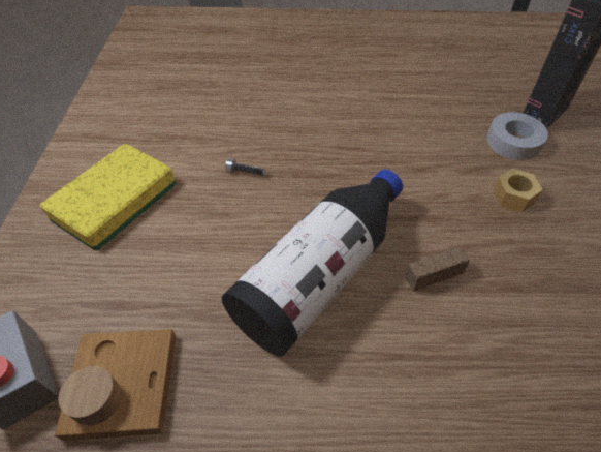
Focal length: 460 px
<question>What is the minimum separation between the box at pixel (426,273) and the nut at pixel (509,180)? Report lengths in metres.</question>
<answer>about 0.092m</answer>
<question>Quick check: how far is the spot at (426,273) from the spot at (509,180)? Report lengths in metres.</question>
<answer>about 0.163m</answer>
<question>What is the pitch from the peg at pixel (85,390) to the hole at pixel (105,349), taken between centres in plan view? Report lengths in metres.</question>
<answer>about 0.039m</answer>
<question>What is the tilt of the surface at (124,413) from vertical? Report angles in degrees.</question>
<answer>about 90°</answer>
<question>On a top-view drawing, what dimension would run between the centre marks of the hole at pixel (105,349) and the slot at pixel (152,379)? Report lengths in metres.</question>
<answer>about 0.049m</answer>
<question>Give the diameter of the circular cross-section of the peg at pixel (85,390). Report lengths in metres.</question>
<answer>about 0.036m</answer>
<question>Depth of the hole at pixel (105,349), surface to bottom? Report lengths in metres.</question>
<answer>about 0.005m</answer>
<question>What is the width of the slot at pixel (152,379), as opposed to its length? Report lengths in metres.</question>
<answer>about 0.006m</answer>
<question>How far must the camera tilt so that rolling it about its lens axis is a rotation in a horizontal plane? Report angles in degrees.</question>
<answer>about 39°</answer>
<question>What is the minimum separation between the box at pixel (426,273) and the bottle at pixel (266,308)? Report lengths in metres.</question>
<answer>about 0.030m</answer>
